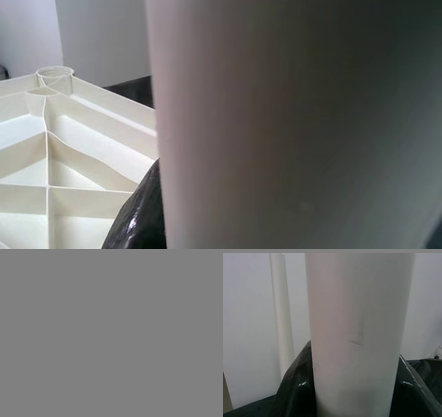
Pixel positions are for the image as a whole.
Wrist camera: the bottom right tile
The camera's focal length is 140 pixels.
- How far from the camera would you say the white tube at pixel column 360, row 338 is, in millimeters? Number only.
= 62
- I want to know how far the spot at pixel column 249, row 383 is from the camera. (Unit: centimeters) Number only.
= 45.7
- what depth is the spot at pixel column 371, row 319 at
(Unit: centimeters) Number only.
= 6.3
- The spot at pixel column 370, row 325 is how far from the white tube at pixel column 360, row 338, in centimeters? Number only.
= 0.8
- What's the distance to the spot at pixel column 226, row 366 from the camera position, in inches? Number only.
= 16.3
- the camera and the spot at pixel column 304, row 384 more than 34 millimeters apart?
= yes
